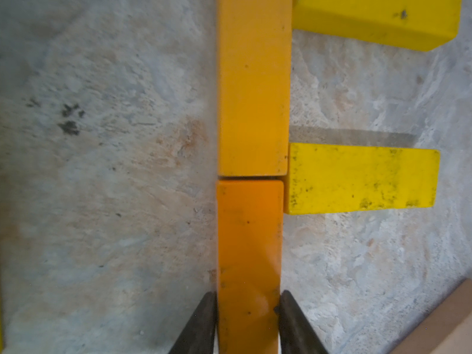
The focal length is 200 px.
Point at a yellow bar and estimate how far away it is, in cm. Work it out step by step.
Pixel: (362, 179)
Edge pixels: (360, 210), (363, 146)
Span in the image = sqrt((363 - 360)^2 + (210 - 146)^2) = 64 px
Real span: about 2.9 cm
Distance from the camera = focal length * real span / span in the image = 200 * 2.9 / 64 = 9.1 cm
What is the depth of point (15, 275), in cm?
7.5
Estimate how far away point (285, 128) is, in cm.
8.0
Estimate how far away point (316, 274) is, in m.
0.109
